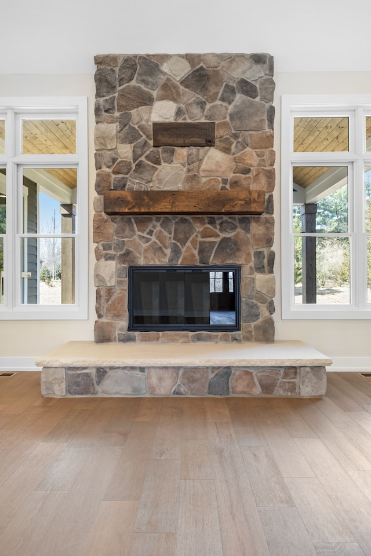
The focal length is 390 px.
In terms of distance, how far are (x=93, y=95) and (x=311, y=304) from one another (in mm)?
3105

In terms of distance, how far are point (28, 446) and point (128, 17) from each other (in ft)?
10.7

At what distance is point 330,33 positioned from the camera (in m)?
3.39

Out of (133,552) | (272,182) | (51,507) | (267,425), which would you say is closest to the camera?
(133,552)

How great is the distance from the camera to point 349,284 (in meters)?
4.09

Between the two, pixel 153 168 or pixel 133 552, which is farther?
pixel 153 168

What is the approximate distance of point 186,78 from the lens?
3.76m

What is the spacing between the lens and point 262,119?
3.77 m

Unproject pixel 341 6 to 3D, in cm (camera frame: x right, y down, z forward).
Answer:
(123, -214, 306)

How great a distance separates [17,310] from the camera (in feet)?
13.2

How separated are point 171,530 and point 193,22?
357 centimetres

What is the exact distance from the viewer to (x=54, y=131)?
160 inches

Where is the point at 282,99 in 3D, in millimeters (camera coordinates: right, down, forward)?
(975, -1800, 3926)

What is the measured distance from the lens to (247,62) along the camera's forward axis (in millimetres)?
3754

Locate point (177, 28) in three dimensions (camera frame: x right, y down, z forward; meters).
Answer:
(-0.07, -2.14, 3.32)

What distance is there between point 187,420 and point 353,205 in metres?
2.82

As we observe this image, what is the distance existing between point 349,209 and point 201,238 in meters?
1.63

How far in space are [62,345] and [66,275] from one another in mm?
770

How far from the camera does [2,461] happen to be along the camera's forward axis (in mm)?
2059

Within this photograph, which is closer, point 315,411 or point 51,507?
point 51,507

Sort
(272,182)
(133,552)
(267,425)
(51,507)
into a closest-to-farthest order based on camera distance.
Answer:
(133,552), (51,507), (267,425), (272,182)

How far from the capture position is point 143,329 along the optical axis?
3.82 metres
